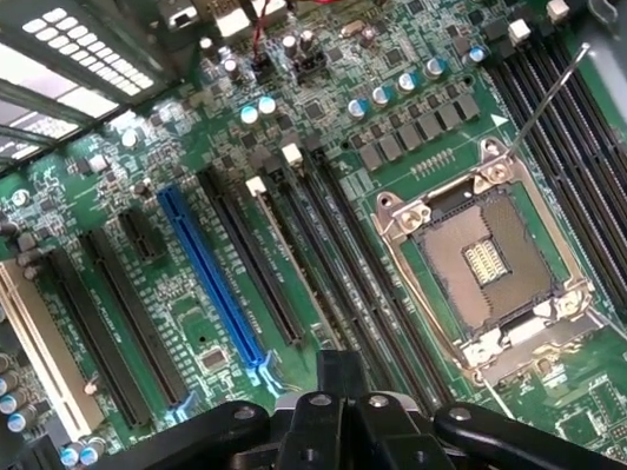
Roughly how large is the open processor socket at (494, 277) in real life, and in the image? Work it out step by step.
True span ~ 9.0 cm
Edges: (445, 185), (538, 360)
Span in pixels = sqrt((538 - 445)**2 + (360 - 185)**2) = 198 px
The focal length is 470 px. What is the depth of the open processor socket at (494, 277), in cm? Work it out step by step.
Distance from the camera = focal length * true span / span in pixels = 470 * 9.0 / 198 = 21.4 cm
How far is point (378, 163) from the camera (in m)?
0.21
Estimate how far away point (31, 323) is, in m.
0.20
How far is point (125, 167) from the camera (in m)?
0.22
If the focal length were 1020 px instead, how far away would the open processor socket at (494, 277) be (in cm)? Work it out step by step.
Distance from the camera = focal length * true span / span in pixels = 1020 * 9.0 / 198 = 46.4 cm
